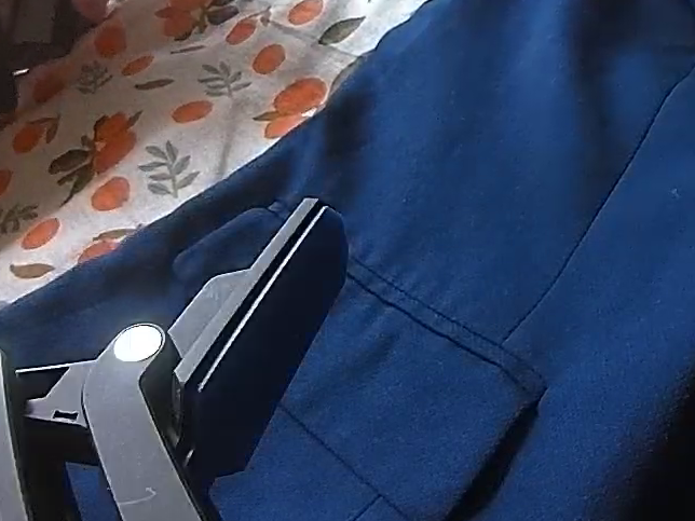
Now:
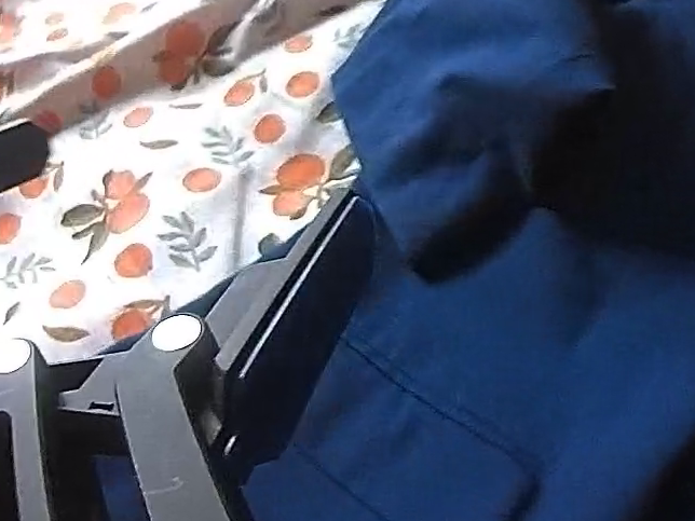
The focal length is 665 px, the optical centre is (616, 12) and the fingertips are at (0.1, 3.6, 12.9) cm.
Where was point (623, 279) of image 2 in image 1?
[645, 146]
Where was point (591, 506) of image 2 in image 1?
[601, 430]
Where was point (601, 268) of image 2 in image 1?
[620, 136]
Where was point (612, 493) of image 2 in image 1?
[627, 410]
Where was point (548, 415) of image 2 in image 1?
[552, 317]
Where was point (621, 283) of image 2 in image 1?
[642, 150]
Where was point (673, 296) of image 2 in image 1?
out of view
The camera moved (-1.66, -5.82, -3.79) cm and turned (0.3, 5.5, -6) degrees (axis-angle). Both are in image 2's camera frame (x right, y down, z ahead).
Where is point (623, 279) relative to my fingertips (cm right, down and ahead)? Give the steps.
In image 1: (645, 146)
Lens distortion: too large to triangulate
Depth by eye: about 23.9 cm
Right of the camera: about 0.3 cm
Down from the camera: about 10.2 cm
From the fingertips = (right, down, depth) - fingertips = (0.3, 10.2, 23.9) - (0.1, 3.6, 12.9) = (0.2, 6.6, 11.0) cm
Between the fingers? no
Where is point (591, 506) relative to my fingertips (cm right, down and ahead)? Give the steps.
In image 1: (601, 430)
Lens distortion: significant, but it mostly cancels in the depth
With the camera's turn undone = (601, 430) rotated by (-0.3, -5.5, 6) degrees = (492, 432)
Disparity in x = 492 - 591 = -99 px
Pixels from centre = 492 - 616 = -124 px
Depth = (focal length * move right - pixels from centre * move ahead) / disparity = (665 * (-1.66) - (-124) * (-3.79)) / (-99) = (-1103.9 - 469.96) / (-99) = -1573.86 / (-99) = 15.9 cm
Right of the camera: about -0.7 cm
Down from the camera: about 14.9 cm
From the fingertips = (right, down, depth) - fingertips = (-0.7, 14.9, 15.9) - (0.1, 3.6, 12.9) = (-0.8, 11.3, 3.0) cm
Between the fingers? no
